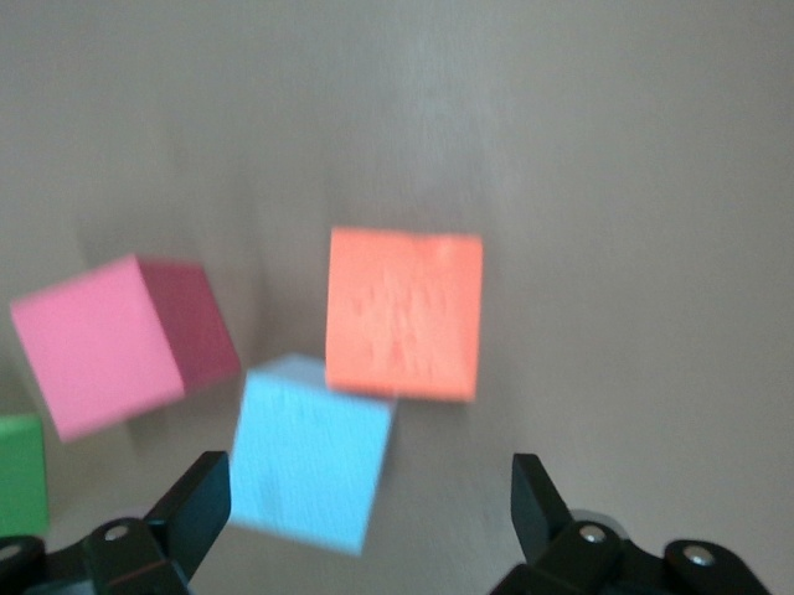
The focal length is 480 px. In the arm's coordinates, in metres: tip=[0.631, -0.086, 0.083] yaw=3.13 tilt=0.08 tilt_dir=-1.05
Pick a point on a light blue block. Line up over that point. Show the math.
Light blue block: pixel (310, 443)
Where the gripper would land: (378, 456)
Error right in the image ~ -0.027 m
Error up in the image ~ 0.006 m
Image right, in the arm's axes = (cos(yaw), sin(yaw)) = (cos(3.13), sin(3.13)) = (-1.000, 0.012)
Image up, in the arm's axes = (-sin(yaw), cos(yaw)) = (-0.012, -1.000)
Move = error right * image right + error up * image up = -0.027 * (-1.000, 0.012) + 0.006 * (-0.012, -1.000) = (0.027, -0.006) m
Target = tip + move = (0.631, -0.086) + (0.027, -0.006) = (0.658, -0.092) m
Distance to move = sqrt(0.027**2 + (-0.006)**2) = 0.028 m
Lined up before the move (within 0.02 m)? 0.028 >= 0.02, so no
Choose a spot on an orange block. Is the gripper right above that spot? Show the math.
Orange block: pixel (403, 290)
Where the gripper would land: (378, 456)
Error right in the image ~ 0.011 m
Error up in the image ~ 0.066 m
Image right, in the arm's axes = (cos(yaw), sin(yaw)) = (cos(3.13), sin(3.13)) = (-1.000, 0.012)
Image up, in the arm's axes = (-sin(yaw), cos(yaw)) = (-0.012, -1.000)
Move = error right * image right + error up * image up = 0.011 * (-1.000, 0.012) + 0.066 * (-0.012, -1.000) = (-0.012, -0.066) m
Target = tip + move = (0.631, -0.086) + (-0.012, -0.066) = (0.619, -0.152) m
Distance to move = sqrt((-0.012)**2 + (-0.066)**2) = 0.067 m
Lined up (within 0.02 m)? 0.067 >= 0.02, so no
